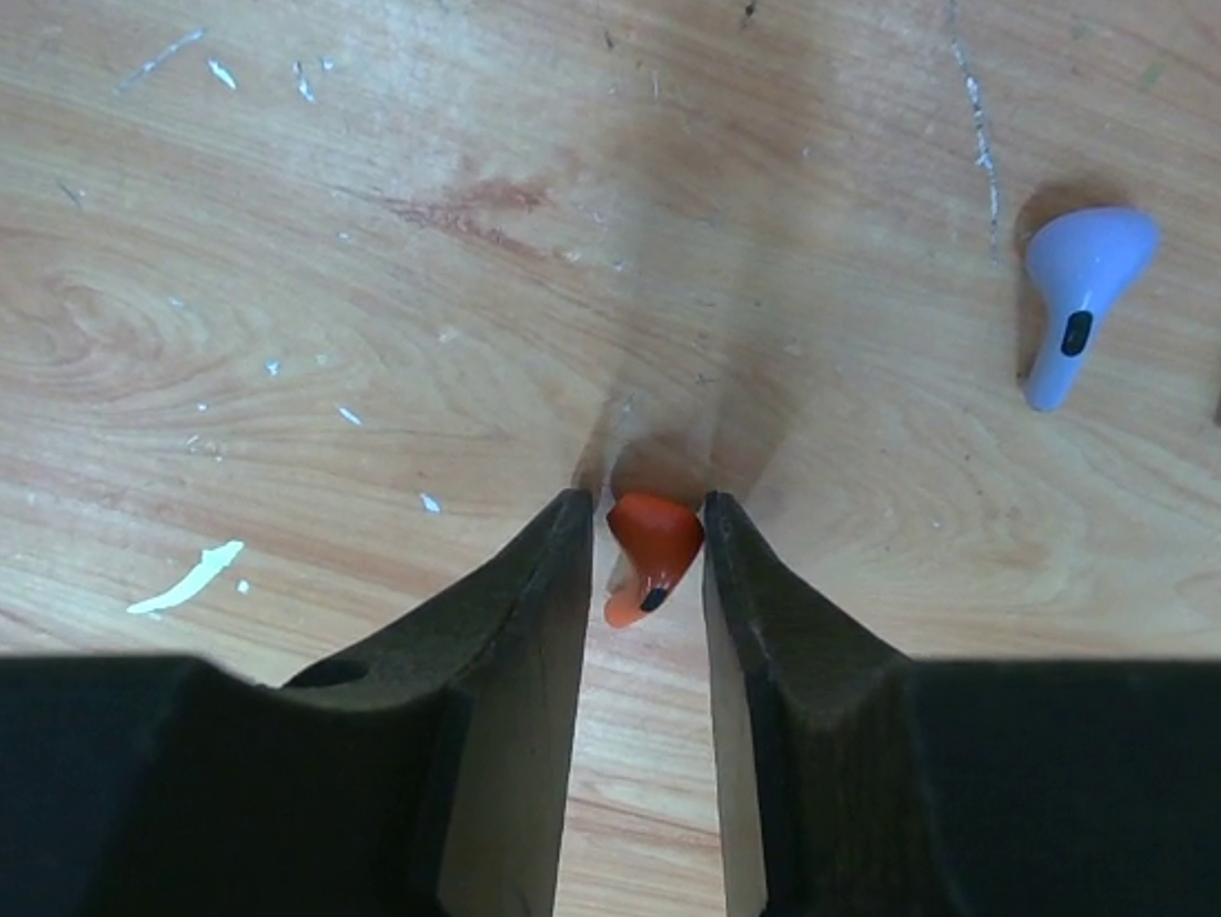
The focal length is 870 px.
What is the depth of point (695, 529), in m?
0.15
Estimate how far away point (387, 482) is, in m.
0.15
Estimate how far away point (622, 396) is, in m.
0.14
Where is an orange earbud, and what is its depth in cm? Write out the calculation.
Location: (658, 531)
Edges: (652, 611), (657, 497)
Span in pixels = √((657 - 652)² + (611 - 497)²) = 114 px
Real span ≈ 2.1 cm
Distance from the camera = focal length × real span / span in pixels = 870 × 2.1 / 114 = 16.0 cm
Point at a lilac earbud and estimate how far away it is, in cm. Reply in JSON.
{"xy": [1086, 254], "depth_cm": 11.2}
